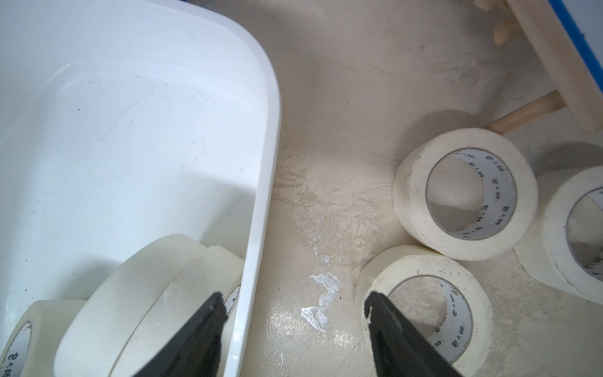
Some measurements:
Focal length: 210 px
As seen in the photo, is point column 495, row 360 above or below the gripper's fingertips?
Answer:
Point column 495, row 360 appears below the gripper's fingertips in the photo.
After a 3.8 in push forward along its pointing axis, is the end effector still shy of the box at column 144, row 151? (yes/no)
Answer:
Yes
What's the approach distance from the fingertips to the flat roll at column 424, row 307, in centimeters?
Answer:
9.0 cm forward.
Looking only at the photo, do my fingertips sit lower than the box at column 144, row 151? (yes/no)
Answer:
Yes.
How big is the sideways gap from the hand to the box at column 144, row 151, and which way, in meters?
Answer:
0.188 m to the left.
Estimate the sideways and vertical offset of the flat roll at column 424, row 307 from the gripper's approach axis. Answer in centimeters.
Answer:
The gripper should go 13.6 cm to the right and 12.4 cm down.
